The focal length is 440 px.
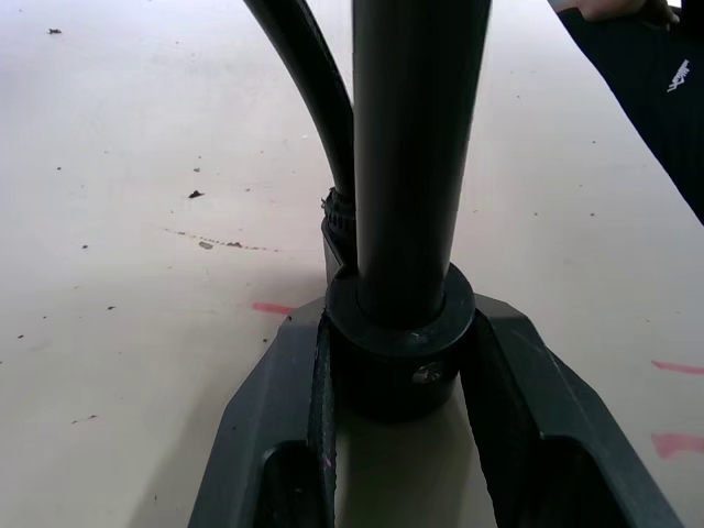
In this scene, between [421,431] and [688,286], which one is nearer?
[421,431]

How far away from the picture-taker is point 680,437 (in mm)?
94

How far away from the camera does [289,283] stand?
11.7 cm

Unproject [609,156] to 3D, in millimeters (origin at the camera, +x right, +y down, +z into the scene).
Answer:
(103, -42, 174)

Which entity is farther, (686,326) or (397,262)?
(686,326)

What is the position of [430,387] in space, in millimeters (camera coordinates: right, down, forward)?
(14, 23, 79)

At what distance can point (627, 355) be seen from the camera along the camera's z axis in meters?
0.107

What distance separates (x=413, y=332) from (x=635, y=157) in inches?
6.07

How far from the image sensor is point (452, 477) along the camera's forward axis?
0.282ft

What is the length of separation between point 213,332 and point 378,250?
0.187 ft

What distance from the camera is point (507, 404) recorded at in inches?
2.55

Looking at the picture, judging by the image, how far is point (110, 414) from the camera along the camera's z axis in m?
0.092

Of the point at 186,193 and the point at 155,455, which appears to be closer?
the point at 155,455

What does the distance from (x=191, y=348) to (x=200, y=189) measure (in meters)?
0.060

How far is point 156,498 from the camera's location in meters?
0.082

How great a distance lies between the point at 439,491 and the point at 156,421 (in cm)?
5.9

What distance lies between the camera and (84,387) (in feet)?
0.313

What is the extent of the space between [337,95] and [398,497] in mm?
75

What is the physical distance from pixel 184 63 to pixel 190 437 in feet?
0.587

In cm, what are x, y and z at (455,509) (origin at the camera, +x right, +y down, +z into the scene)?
(1.9, 4.7, 8.2)

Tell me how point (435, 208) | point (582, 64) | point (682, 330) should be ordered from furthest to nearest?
point (582, 64)
point (682, 330)
point (435, 208)

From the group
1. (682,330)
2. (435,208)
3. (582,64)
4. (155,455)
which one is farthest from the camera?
(582,64)

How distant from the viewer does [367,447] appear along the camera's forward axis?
0.089 m
